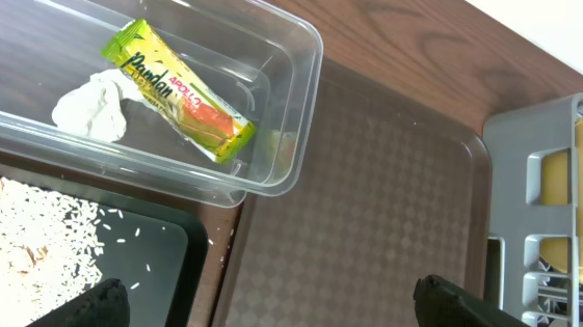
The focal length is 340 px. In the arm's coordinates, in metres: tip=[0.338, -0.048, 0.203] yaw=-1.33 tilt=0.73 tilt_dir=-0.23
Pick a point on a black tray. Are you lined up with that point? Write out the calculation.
Black tray: at (170, 248)
Spot straight below the gripper: (174, 256)
Offset right in the image ≈ -0.004 m
Offset up in the image ≈ 0.006 m
Image right, in the arm's axes = (cos(yaw), sin(yaw)) = (cos(-1.33), sin(-1.33)) = (0.238, -0.971)
Image up, in the arm's axes = (-sin(yaw), cos(yaw)) = (0.971, 0.238)
Move = offset right · image right + offset up · image up = -0.004 · (0.238, -0.971) + 0.006 · (0.971, 0.238) = (0.005, 0.005) m
Target = tip + move = (0.338, -0.048) + (0.005, 0.005) = (0.343, -0.043) m
Distance to move = √(0.005² + 0.005²) = 0.007 m
Lined up (within 0.02 m)? 0.007 < 0.02, so yes
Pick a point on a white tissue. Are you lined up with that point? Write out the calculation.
White tissue: at (87, 114)
Spot straight below the gripper: (174, 256)
Offset right in the image ≈ -0.073 m
Offset up in the image ≈ 0.103 m
Image right, in the arm's axes = (cos(yaw), sin(yaw)) = (cos(-1.33), sin(-1.33)) = (0.238, -0.971)
Image up, in the arm's axes = (-sin(yaw), cos(yaw)) = (0.971, 0.238)
Move = offset right · image right + offset up · image up = -0.073 · (0.238, -0.971) + 0.103 · (0.971, 0.238) = (0.083, 0.095) m
Target = tip + move = (0.338, -0.048) + (0.083, 0.095) = (0.421, 0.047) m
Distance to move = √(0.083² + 0.095²) = 0.126 m
Lined up (within 0.02 m)? 0.126 ≥ 0.02, so no
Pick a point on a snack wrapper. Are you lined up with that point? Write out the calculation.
Snack wrapper: at (201, 116)
Spot straight below the gripper: (174, 256)
Offset right in the image ≈ 0.013 m
Offset up in the image ≈ 0.120 m
Image right, in the arm's axes = (cos(yaw), sin(yaw)) = (cos(-1.33), sin(-1.33)) = (0.238, -0.971)
Image up, in the arm's axes = (-sin(yaw), cos(yaw)) = (0.971, 0.238)
Move = offset right · image right + offset up · image up = 0.013 · (0.238, -0.971) + 0.120 · (0.971, 0.238) = (0.120, 0.016) m
Target = tip + move = (0.338, -0.048) + (0.120, 0.016) = (0.458, -0.032) m
Distance to move = √(0.120² + 0.016²) = 0.121 m
Lined up (within 0.02 m)? 0.121 ≥ 0.02, so no
